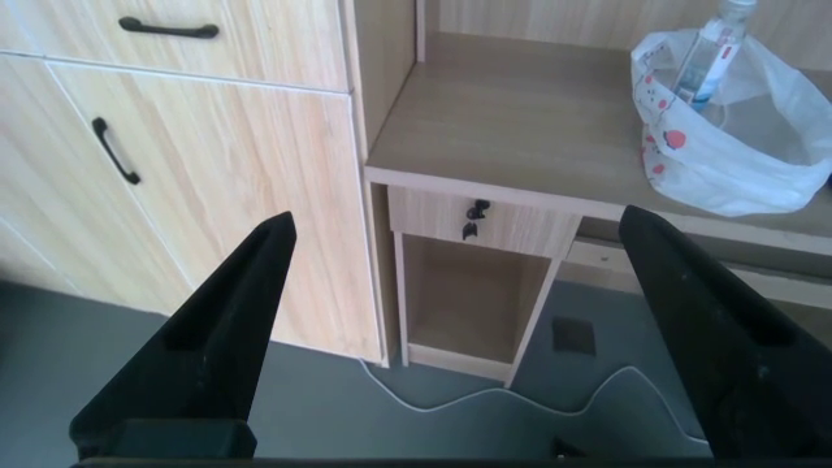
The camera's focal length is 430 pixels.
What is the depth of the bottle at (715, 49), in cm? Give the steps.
Real span ≈ 5.5 cm
Edges: (696, 39), (732, 59)
Apparent span = √((732 - 696)² + (59 - 39)²) = 41 px
Depth = focal length · real span / apparent span = 430 · 5.5 / 41 = 57.7 cm
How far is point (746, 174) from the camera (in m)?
0.523
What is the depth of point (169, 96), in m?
0.586
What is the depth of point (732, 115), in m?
0.683
